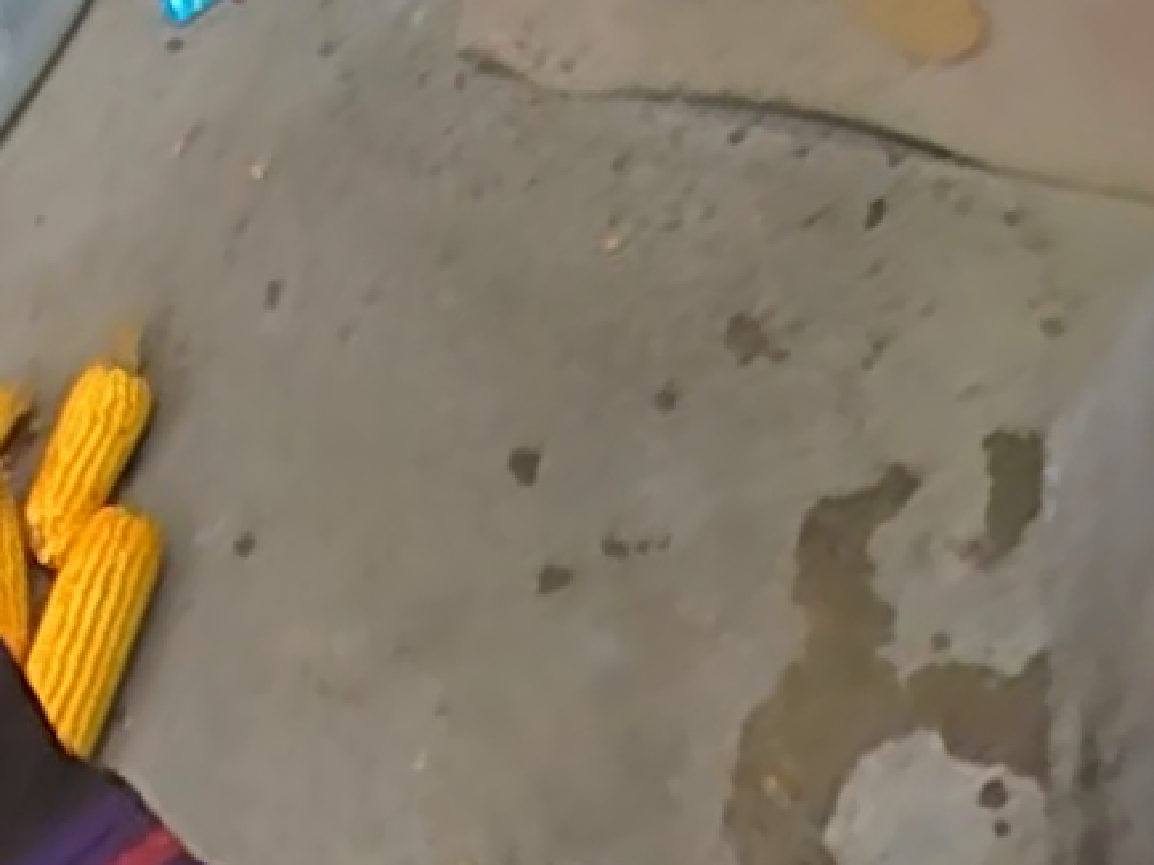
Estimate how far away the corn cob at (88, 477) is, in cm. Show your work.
Opposite edges: (132, 366), (38, 562)
Real span ≈ 12.3 cm
Span in pixels = √((132 - 38)² + (562 - 366)²) = 217 px
Focal length ≈ 1950 px
Distance = focal length × real span / span in pixels = 1950 × 12.3 / 217 = 110.5 cm
